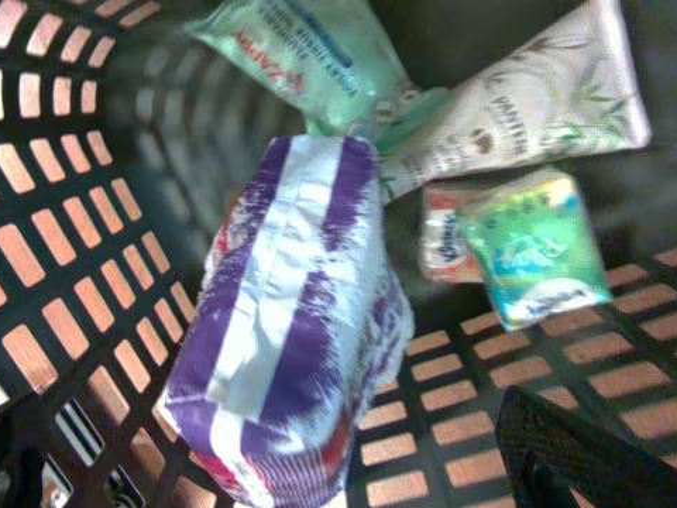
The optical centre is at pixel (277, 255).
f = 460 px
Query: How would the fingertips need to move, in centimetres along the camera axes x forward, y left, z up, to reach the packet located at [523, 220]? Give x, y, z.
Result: (12.3, -11.9, 5.0)
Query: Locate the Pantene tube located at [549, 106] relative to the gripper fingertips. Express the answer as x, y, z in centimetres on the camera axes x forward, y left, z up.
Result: (11.7, -12.9, 10.3)
